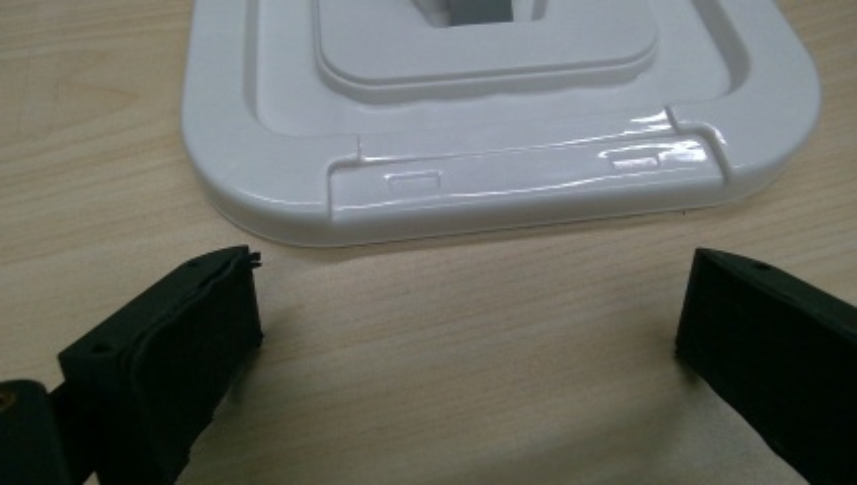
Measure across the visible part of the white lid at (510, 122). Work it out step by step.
True size ≈ 15.7 cm
Endpoints: (182, 122), (813, 122)
Apparent size = 813 − 182 = 631 px
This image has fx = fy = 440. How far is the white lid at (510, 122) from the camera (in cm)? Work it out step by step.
Distance from the camera = focal length × true size ÷ apparent size = 440 × 15.7 ÷ 631 = 10.9 cm
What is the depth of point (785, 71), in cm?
11.6
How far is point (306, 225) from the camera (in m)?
0.10
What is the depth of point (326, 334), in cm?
9.8
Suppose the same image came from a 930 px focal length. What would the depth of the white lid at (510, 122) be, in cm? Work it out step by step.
Distance from the camera = focal length × true size ÷ apparent size = 930 × 15.7 ÷ 631 = 23.1 cm
